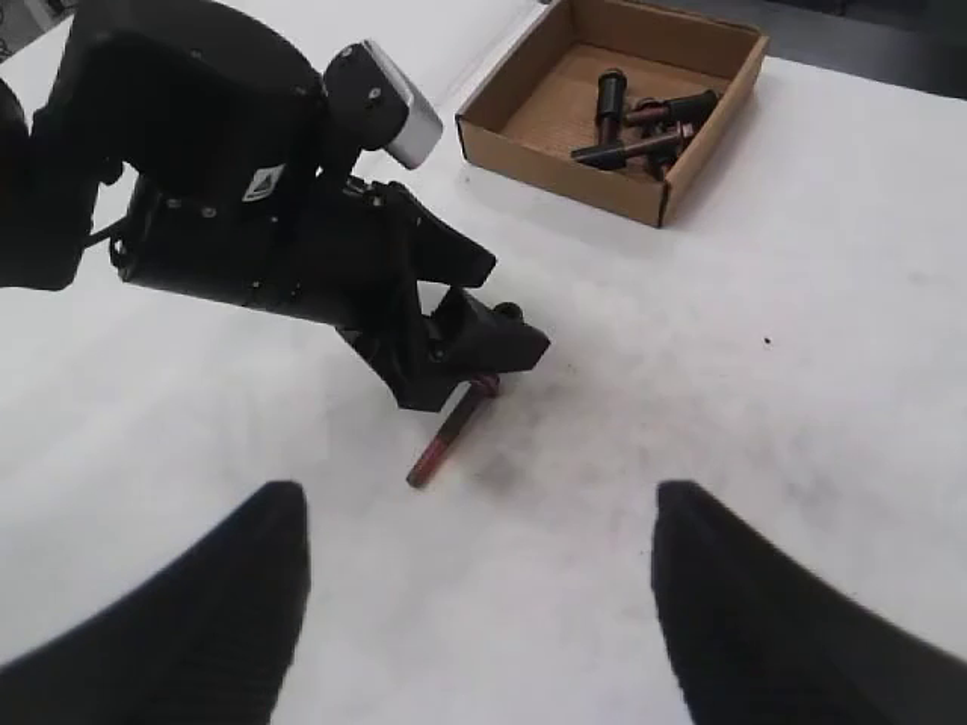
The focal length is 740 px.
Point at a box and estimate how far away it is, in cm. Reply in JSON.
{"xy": [522, 124], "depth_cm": 52.9}
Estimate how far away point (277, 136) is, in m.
0.251
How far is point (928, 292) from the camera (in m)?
0.411
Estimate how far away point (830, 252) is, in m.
0.434
